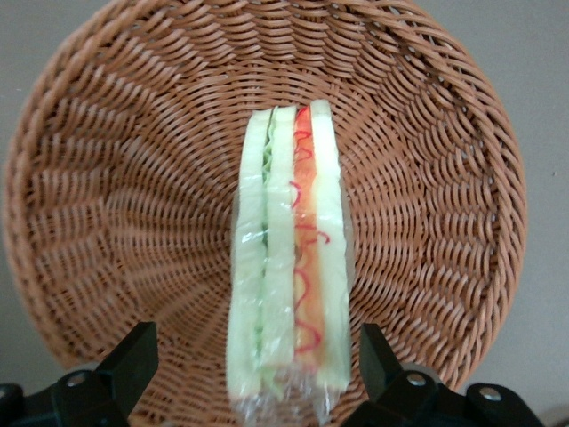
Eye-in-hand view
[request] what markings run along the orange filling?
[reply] squiggly red lines
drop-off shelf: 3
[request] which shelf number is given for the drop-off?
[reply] 3
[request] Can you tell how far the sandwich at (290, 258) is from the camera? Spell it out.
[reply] six inches
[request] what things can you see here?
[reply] a basket, a wrapped sandwich, black gripper fingers, a grey surface
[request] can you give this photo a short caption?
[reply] wrapped sandwich in a wicker basket
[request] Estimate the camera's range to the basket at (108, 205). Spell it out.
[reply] nine inches
